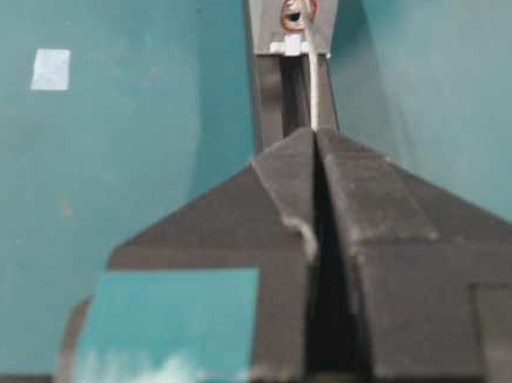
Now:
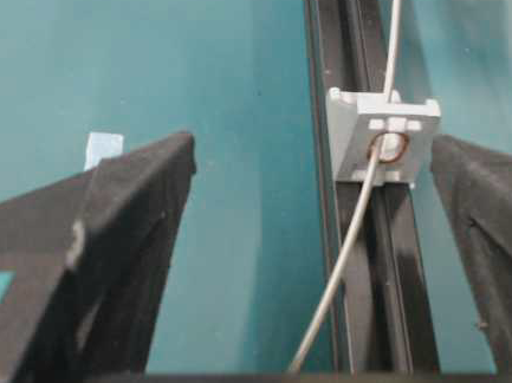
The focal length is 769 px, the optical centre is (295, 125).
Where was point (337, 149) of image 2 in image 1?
[256, 24]
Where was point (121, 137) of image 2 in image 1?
[67, 52]
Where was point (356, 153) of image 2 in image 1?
[270, 20]
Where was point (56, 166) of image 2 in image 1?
[4, 77]
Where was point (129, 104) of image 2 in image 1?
[73, 23]
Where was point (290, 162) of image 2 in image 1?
[227, 66]
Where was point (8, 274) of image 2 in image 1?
on the gripper
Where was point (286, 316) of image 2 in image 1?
hidden
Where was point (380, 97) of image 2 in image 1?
out of view
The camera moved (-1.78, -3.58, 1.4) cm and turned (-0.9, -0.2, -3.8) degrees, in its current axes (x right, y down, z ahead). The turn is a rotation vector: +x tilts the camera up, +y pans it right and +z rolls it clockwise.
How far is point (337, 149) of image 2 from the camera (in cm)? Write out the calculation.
Match in image 1: (256, 24)
Lens distortion: small
Corrected for the turn = (256, 24) rotated by (0.9, 0.2, 3.8) degrees = (266, 9)
Disparity in y = 9 - 149 = -140 px
Pixels from centre = 9 - 125 = -116 px
Depth = (focal length · move down - pixels from centre · move ahead) / disparity = (769 · (-3.58) - (-116) · 1.4) / (-140) = (-2753.02 - (-162.4)) / (-140) = -2590.62 / (-140) = 18.5 cm
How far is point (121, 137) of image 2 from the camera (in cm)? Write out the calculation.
Match in image 1: (67, 52)
Lens distortion: small
Corrected for the turn = (67, 52) rotated by (0.9, 0.2, 3.8) degrees = (75, 25)
Disparity in y = 25 - 137 = -112 px
Pixels from centre = 25 - 125 = -100 px
Depth = (focal length · move down - pixels from centre · move ahead) / disparity = (769 · (-3.58) - (-100) · 1.4) / (-112) = (-2753.02 - (-140)) / (-112) = -2613.02 / (-112) = 23.3 cm
